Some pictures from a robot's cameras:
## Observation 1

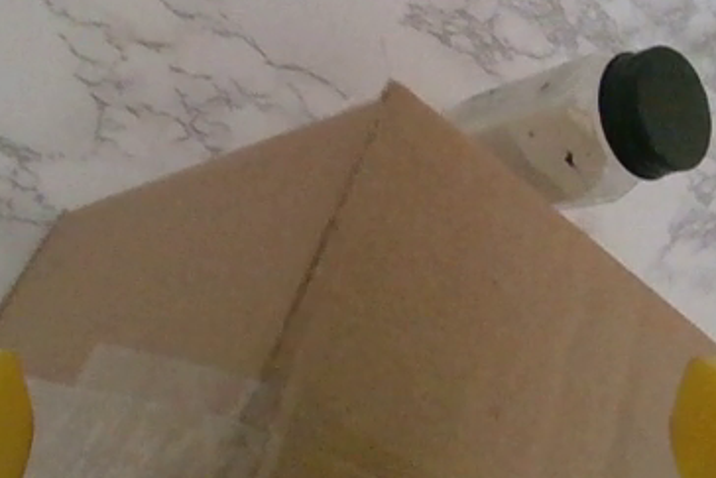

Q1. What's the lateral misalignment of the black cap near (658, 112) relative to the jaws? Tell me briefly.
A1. Should be 0.095 m to the right.

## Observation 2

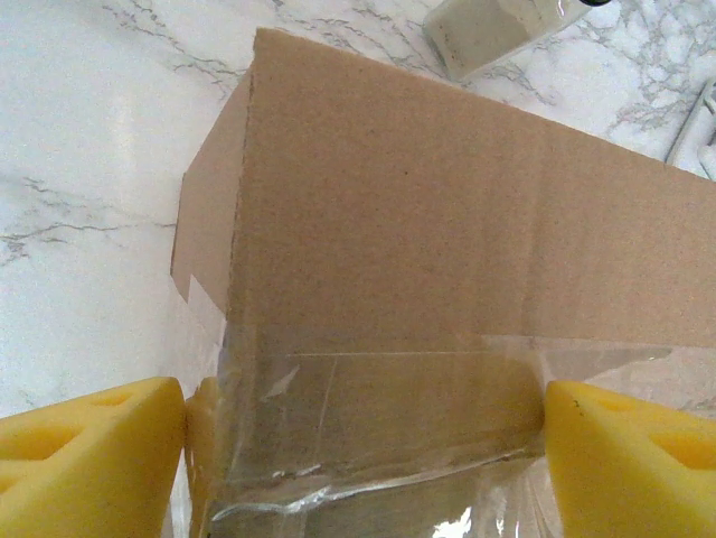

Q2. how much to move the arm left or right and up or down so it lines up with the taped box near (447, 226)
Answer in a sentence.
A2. 0.015 m to the right and 0.042 m up should do it.

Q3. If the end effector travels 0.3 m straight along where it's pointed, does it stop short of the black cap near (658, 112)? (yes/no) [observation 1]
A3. no

